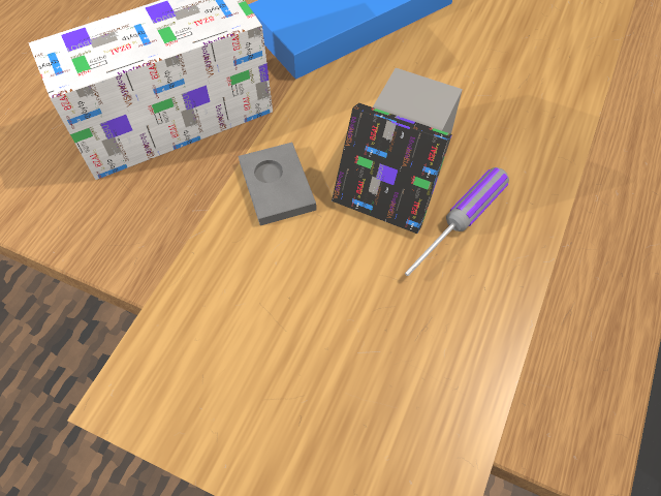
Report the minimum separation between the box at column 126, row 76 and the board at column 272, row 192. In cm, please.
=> 4.6
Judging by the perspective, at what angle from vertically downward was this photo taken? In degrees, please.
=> 30
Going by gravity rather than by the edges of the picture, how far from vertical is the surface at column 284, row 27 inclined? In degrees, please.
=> 90
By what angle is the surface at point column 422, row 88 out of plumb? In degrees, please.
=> 90
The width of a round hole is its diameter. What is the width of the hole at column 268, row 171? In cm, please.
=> 2.7
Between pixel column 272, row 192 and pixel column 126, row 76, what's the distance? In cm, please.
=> 15.7
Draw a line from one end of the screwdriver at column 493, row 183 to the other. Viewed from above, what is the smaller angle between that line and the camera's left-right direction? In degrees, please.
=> 48
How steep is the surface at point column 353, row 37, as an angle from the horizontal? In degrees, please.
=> 90
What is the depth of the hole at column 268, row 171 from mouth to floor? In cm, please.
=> 0.5
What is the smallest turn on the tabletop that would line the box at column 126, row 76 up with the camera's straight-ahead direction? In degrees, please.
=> 63
